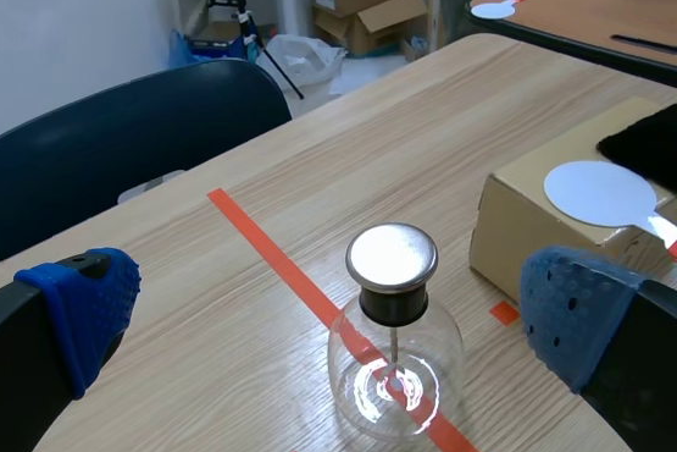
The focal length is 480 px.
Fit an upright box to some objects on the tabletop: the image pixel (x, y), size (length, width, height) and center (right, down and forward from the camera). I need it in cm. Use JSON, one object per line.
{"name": "glass jar", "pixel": [395, 356], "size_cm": [8.0, 6.4, 15.3], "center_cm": [3.3, 7.9, 30.7]}

